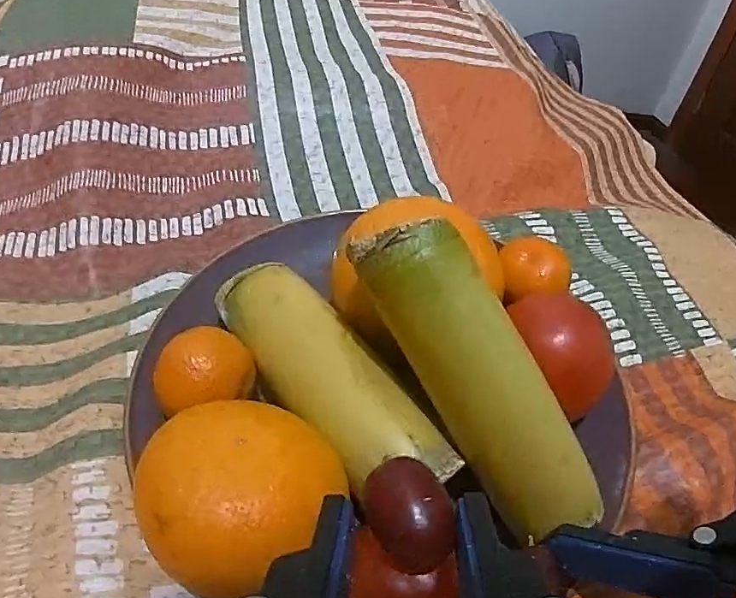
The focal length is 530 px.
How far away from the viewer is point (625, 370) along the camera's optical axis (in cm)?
21.7

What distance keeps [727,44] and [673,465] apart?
207.8 cm

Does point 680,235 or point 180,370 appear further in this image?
point 680,235

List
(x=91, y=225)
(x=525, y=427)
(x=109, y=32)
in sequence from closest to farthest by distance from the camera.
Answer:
(x=525, y=427) → (x=91, y=225) → (x=109, y=32)

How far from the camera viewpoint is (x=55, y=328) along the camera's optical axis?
0.707 ft

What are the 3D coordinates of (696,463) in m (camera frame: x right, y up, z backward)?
(0.134, -0.063, -0.177)

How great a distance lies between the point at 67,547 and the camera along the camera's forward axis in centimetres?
13.8

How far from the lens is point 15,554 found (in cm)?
13.4

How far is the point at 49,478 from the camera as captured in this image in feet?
0.52

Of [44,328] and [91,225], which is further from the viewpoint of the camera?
[91,225]

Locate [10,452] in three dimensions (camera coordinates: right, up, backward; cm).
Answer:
(-14.1, -5.3, -16.4)

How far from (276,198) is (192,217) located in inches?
1.88

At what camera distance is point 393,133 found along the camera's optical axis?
1.094 ft

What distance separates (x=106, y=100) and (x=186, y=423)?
24.2 cm

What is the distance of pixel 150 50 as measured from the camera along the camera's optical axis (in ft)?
1.04

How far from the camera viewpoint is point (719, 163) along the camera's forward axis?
167.3cm

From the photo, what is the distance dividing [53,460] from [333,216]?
6.31 inches

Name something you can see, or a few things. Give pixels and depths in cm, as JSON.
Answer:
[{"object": "large orange", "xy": [238, 498], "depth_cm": 12.3}]
